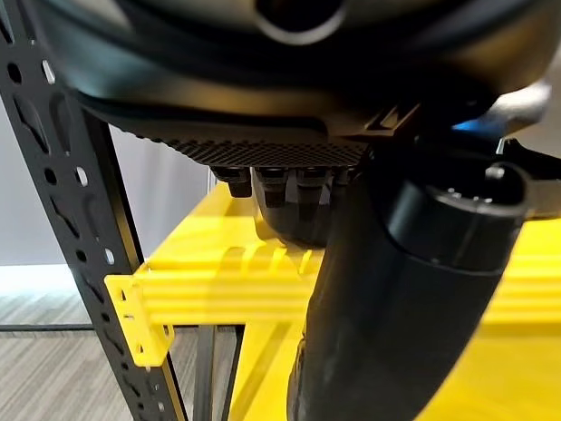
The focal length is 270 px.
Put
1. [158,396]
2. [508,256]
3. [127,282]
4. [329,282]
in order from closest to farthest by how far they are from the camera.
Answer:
1. [508,256]
2. [329,282]
3. [127,282]
4. [158,396]

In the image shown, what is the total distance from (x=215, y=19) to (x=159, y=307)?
258mm

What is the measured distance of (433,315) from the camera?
0.214ft

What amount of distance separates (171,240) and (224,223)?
5.4cm

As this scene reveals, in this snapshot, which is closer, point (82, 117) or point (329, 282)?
point (329, 282)

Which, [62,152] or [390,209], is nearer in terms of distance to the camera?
[390,209]

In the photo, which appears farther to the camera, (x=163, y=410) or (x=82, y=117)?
(x=163, y=410)

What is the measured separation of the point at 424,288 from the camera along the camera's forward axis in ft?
0.207

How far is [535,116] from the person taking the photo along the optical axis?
0.188ft

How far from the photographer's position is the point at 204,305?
24.6cm

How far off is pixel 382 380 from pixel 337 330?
0.019 m

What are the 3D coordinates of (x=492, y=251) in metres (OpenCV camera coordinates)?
(0.047, 0.009, 0.058)

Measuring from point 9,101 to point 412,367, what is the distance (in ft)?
0.941

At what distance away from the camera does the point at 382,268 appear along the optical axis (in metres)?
0.066

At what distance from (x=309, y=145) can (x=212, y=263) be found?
0.189m

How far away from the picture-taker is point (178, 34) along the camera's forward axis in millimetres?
45

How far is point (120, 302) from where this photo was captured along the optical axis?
0.250 metres

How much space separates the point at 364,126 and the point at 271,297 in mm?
203

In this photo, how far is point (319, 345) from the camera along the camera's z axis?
0.088m

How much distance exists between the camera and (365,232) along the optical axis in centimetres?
6.8

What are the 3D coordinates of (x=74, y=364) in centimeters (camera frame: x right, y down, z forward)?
(-62.3, 46.6, 83.9)

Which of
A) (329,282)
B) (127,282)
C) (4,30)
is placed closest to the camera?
(329,282)

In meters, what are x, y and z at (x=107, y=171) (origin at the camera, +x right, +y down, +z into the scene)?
(-0.135, -0.030, 0.222)
